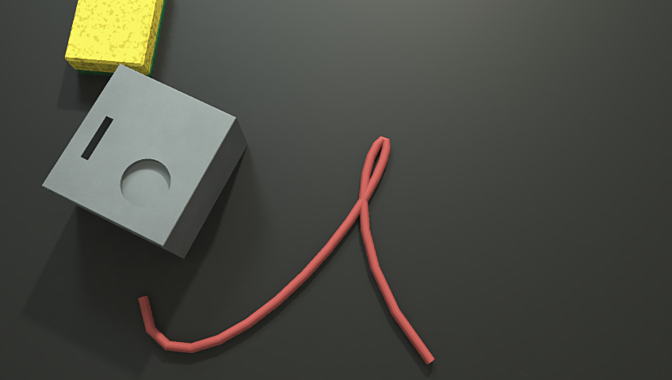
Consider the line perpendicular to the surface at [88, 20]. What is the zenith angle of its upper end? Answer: 0 deg.
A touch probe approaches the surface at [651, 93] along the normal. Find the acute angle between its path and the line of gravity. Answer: 0 deg.
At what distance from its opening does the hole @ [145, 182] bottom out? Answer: 4 millimeters.
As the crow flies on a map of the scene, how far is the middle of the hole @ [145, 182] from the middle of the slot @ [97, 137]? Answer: 48 millimeters.
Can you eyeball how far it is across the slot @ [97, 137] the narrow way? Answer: 6 millimeters.
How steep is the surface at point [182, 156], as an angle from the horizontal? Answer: 0 deg.
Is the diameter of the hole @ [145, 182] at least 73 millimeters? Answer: No.
